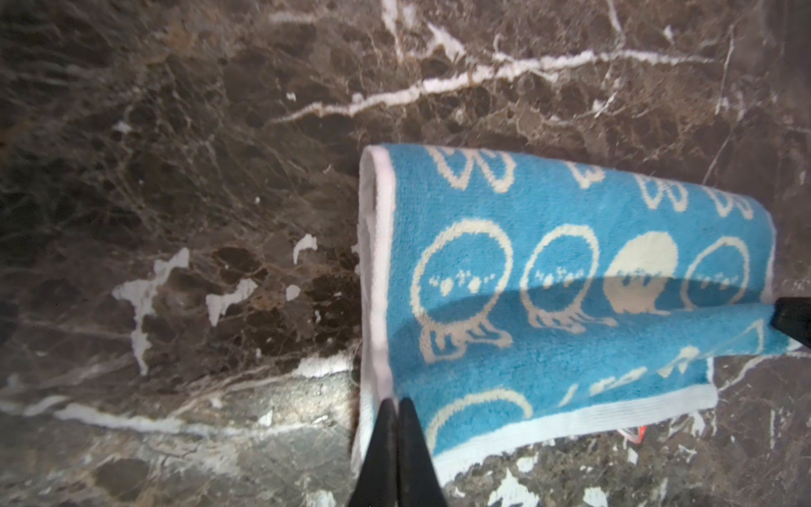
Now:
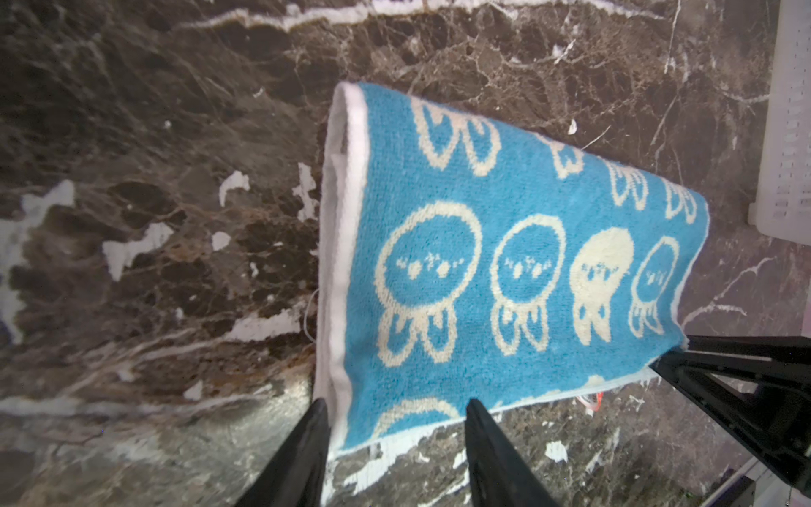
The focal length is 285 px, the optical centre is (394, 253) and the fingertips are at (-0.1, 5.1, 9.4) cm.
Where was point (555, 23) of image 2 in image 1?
[595, 80]
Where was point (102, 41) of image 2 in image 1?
[215, 140]
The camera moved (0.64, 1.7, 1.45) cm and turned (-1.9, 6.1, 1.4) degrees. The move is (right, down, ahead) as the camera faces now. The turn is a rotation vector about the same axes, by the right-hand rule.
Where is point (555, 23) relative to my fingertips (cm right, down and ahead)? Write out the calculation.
Match in image 1: (595, 80)
Lens distortion: small
Corrected for the turn = (595, 80) rotated by (1.9, -6.1, -1.4) degrees = (552, 74)
Parallax in y = 74 - 23 = 51 px
Pixels from centre = 74 - 253 = -179 px
Depth = (focal length × move down - pixels from centre × move ahead) / parallax = (285 × 1.7 - (-179) × 1.45) / 51 = (484.5 - (-259.55)) / 51 = 744.05 / 51 = 14.6 cm
Right of the camera ≈ 8.3 cm
Down from the camera ≈ -11.1 cm
From the fingertips = (right, down, depth) - fingertips = (8.3, -11.1, 14.6) - (-0.1, 5.1, 9.4) = (8.4, -16.2, 5.2) cm
Between the fingers? no
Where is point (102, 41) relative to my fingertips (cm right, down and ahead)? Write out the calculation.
Match in image 1: (215, 140)
Lens distortion: small
Corrected for the turn = (215, 140) rotated by (1.9, -6.1, -1.4) degrees = (163, 125)
Parallax in y = 125 - 41 = 84 px
Pixels from centre = 125 - 253 = -128 px
Depth = (focal length × move down - pixels from centre × move ahead) / parallax = (285 × 1.7 - (-128) × 1.45) / 84 = (484.5 - (-185.6)) / 84 = 670.1 / 84 = 8.0 cm
Right of the camera ≈ -8.2 cm
Down from the camera ≈ -5.6 cm
From the fingertips = (right, down, depth) - fingertips = (-8.2, -5.6, 8.0) - (-0.1, 5.1, 9.4) = (-8.1, -10.7, -1.4) cm
Between the fingers? no
